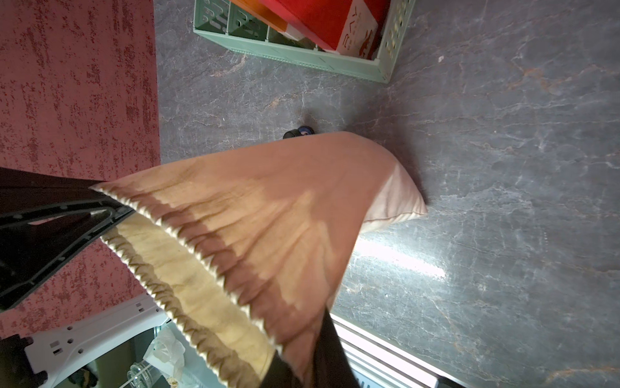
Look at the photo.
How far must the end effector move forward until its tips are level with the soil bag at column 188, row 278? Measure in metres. 0.037 m
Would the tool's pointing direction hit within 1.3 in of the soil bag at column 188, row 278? No
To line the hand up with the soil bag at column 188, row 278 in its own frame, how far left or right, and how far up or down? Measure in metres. 0.075 m to the left and 0.020 m down
